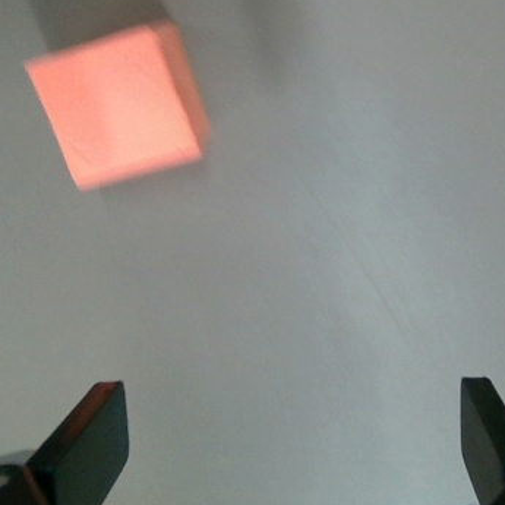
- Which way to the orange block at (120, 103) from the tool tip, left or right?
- Left.
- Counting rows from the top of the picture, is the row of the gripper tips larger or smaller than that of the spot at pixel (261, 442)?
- Smaller.
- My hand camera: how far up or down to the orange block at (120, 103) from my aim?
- 8.5 centimeters up.
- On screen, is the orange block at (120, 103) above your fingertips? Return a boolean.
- True.
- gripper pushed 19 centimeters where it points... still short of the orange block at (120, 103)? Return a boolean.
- False
